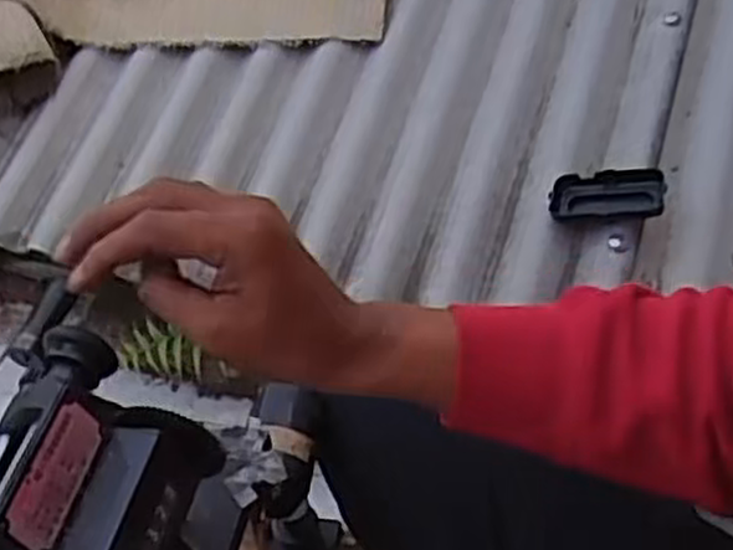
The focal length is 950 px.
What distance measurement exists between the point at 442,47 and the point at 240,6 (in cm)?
26.4

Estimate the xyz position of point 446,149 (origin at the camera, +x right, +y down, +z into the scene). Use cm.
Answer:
(8.9, -13.9, 107.1)

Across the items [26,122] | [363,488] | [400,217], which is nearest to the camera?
[363,488]

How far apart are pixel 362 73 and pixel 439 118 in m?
0.111

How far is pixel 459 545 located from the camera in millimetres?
635

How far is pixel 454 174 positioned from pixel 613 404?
1.914ft

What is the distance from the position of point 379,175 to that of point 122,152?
0.305 meters

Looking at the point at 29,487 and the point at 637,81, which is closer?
the point at 29,487

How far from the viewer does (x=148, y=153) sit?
1.116 m

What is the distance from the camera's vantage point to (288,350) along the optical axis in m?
0.477

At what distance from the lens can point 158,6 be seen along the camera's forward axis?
1.212 m

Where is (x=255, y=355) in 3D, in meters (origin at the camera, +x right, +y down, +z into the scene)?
(-0.056, 0.041, 0.477)

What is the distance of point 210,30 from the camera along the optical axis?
4.004 ft

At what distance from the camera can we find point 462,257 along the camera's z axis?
3.220 feet

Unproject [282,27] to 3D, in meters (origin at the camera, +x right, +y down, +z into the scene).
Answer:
(-0.106, -0.312, 1.222)

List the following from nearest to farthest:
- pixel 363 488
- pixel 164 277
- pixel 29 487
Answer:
pixel 29 487 < pixel 164 277 < pixel 363 488

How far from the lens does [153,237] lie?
1.490ft

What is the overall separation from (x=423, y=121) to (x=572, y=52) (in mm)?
192

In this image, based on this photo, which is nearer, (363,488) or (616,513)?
(616,513)

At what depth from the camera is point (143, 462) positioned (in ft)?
1.471

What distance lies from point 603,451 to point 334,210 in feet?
1.881

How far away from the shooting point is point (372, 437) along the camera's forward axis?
67.1 cm
